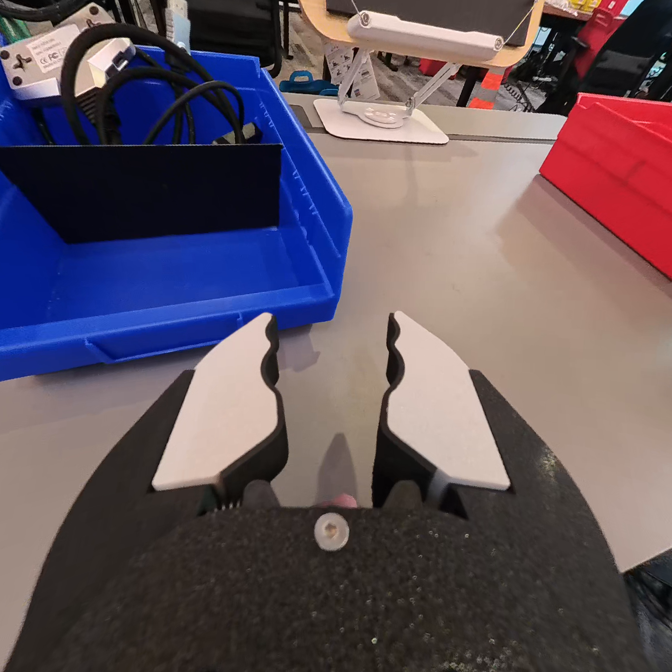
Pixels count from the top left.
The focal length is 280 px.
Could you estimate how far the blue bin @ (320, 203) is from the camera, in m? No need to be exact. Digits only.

0.19

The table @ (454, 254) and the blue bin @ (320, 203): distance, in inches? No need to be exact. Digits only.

8

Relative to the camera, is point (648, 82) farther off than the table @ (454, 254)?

Yes.

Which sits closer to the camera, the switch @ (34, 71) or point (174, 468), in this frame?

point (174, 468)

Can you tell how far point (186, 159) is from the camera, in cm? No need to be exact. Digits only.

22

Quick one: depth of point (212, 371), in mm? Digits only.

90

